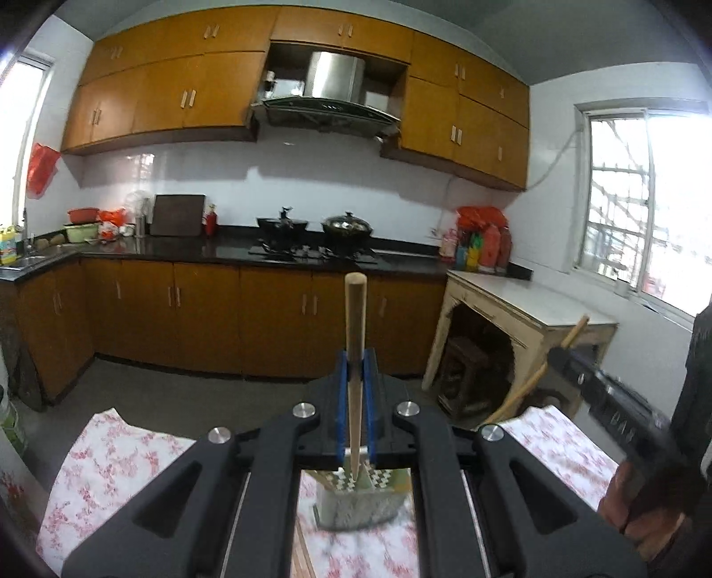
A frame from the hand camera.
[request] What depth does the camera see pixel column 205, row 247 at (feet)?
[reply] 4.6 ft
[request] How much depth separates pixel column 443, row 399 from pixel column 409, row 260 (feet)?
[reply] 1.1 ft
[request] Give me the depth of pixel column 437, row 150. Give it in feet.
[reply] 5.0 ft
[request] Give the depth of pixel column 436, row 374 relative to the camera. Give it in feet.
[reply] 5.5 ft
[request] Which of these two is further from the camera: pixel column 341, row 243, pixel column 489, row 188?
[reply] pixel column 489, row 188
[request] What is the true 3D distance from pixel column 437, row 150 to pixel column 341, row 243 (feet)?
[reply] 2.8 ft
